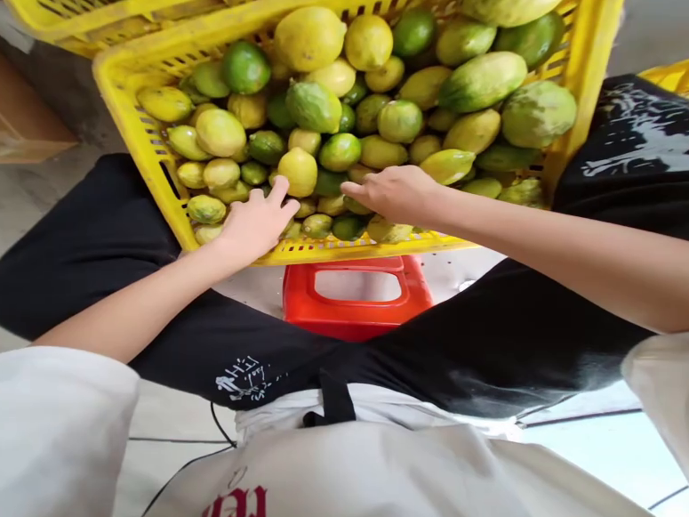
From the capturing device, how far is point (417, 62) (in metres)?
0.34

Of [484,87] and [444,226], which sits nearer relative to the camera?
[444,226]

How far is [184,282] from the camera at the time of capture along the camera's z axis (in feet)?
0.76

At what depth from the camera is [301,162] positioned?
330 mm

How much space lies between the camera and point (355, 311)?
1.541 feet

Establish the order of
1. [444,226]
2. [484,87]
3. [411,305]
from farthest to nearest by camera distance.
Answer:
[411,305], [484,87], [444,226]

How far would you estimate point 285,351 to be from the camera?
13.24 inches

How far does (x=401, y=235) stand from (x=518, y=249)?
170mm

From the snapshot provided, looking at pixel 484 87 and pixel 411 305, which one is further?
pixel 411 305

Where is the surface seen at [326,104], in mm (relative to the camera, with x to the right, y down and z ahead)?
(-20, -212, 290)

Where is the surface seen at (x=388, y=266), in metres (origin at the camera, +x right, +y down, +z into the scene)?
(0.086, 0.023, 0.595)

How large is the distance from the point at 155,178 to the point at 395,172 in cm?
30.3

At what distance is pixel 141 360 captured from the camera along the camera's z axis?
273mm

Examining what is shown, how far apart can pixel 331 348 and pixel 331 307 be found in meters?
0.11

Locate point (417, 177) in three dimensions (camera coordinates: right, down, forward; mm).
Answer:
(65, -99, 272)

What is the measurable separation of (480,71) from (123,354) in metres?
0.47

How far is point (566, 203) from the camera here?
0.30 m

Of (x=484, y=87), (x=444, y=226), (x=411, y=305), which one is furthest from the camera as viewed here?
(x=411, y=305)

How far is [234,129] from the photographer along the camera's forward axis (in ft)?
1.05

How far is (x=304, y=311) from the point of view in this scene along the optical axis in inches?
17.87

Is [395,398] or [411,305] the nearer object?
[395,398]

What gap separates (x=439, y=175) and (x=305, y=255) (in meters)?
0.21

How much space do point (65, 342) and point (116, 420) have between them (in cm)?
9.8
